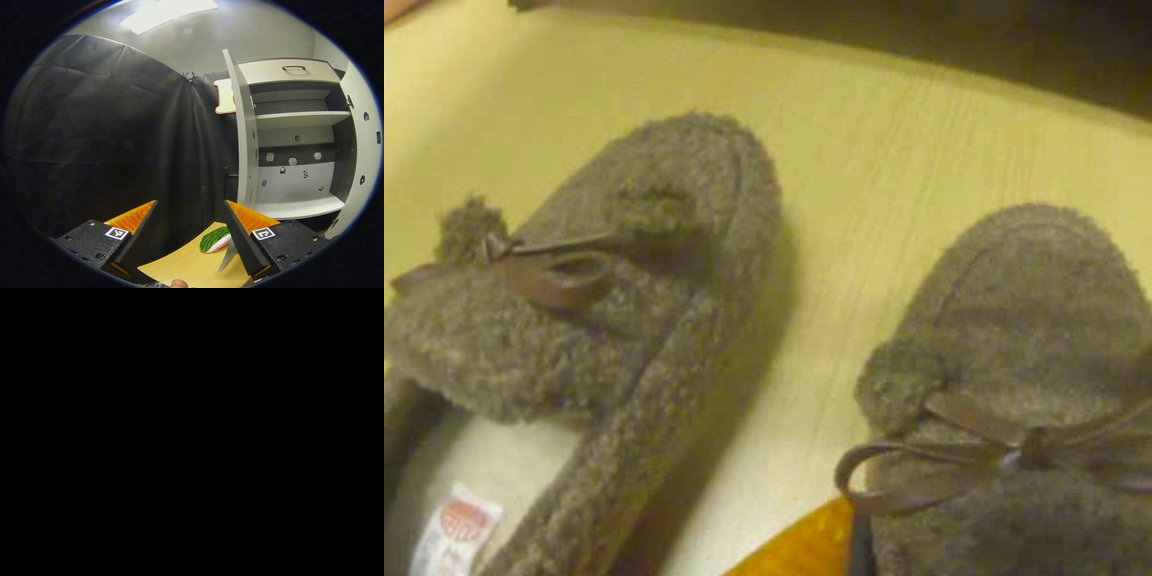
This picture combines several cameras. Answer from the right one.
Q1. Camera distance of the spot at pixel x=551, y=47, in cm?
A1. approx. 27.7 cm

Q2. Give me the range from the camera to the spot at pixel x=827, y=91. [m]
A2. approx. 0.248 m

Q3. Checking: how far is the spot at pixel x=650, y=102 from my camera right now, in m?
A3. approx. 0.247 m

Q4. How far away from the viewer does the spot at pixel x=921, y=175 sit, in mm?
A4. approx. 219 mm

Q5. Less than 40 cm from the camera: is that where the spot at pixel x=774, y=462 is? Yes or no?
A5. yes

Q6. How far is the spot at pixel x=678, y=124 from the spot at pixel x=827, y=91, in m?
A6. approx. 0.110 m

